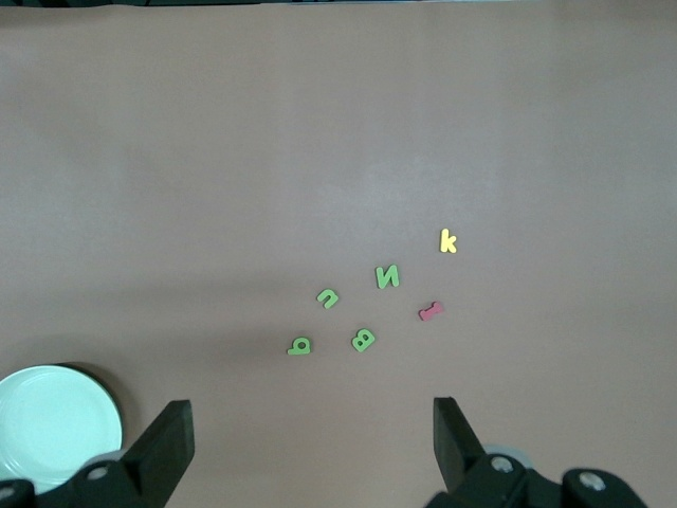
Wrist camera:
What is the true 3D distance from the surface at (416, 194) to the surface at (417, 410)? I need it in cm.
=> Approx. 32.0 centimetres
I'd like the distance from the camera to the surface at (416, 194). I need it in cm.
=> Approx. 59.2 centimetres
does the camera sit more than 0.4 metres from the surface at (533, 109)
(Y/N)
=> Y
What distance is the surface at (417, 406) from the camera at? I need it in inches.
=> Approx. 24.0 inches
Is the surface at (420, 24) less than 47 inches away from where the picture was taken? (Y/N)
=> Y
